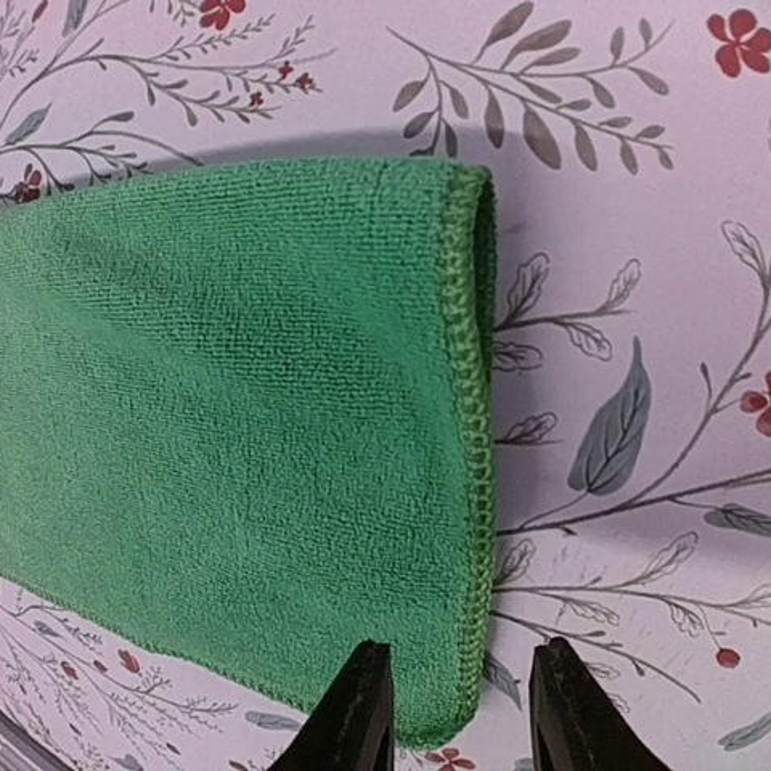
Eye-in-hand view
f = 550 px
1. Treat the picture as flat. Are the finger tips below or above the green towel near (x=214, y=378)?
Below
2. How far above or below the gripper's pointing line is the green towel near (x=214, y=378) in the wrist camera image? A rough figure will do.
Up by 35 mm
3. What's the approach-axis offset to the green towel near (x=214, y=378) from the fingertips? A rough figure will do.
52 mm
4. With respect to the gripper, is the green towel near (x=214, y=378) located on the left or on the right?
Left
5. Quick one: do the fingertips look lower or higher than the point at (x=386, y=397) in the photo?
Lower
